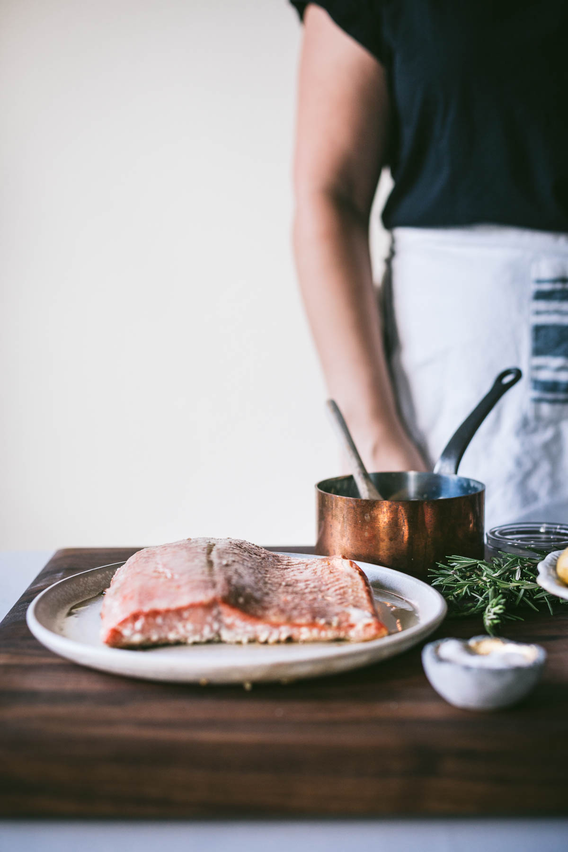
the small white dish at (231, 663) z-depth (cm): 61.1
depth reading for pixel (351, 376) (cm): 120.9
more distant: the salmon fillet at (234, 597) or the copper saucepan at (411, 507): copper saucepan
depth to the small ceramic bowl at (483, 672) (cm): 58.7
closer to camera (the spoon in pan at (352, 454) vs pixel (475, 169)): spoon in pan at (352, 454)
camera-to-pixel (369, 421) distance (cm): 117.8
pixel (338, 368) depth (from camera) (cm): 122.1
